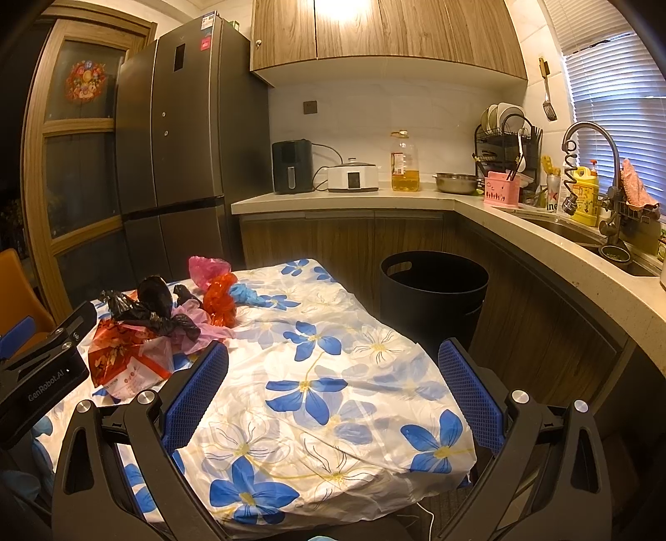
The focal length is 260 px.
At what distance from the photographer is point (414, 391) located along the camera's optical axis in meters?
0.297

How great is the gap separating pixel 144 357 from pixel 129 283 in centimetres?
136.9

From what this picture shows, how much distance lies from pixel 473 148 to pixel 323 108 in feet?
3.235

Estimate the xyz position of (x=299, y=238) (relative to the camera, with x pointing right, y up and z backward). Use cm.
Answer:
(-14.0, 14.9, -112.7)

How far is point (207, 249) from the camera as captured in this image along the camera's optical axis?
3.467 feet

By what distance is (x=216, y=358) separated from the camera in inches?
3.84

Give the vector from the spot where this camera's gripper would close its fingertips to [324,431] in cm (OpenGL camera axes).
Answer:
(-1.0, -15.2, -13.3)

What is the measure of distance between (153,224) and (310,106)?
3.782ft

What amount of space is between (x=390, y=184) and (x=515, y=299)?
1123 mm

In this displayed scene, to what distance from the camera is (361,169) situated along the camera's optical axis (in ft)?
3.941

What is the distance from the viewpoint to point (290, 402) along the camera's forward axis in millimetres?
299

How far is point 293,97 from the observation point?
4.463 feet

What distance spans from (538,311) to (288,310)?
1.737ft

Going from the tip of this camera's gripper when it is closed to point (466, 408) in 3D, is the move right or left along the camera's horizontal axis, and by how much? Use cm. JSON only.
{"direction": "right", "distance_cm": 5.1}

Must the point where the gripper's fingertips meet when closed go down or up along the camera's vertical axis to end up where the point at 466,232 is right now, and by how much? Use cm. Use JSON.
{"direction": "up", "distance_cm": 18.8}

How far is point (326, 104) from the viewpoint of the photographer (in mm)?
1360

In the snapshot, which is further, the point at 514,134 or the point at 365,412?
the point at 514,134

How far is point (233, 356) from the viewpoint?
366 millimetres

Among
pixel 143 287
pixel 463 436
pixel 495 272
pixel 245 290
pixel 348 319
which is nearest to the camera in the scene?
pixel 463 436

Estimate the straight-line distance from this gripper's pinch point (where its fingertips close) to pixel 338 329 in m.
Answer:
0.311

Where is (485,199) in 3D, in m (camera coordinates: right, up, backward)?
(0.654, 0.307, -0.920)

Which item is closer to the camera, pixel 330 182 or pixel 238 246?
pixel 238 246

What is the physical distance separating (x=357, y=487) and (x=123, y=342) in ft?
1.161

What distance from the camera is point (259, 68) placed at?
100.8 centimetres

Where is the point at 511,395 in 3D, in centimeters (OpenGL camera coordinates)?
(6.1, -4.2, -6.4)

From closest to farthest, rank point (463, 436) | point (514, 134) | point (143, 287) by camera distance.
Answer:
point (463, 436)
point (143, 287)
point (514, 134)

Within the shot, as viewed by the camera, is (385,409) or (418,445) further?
(385,409)
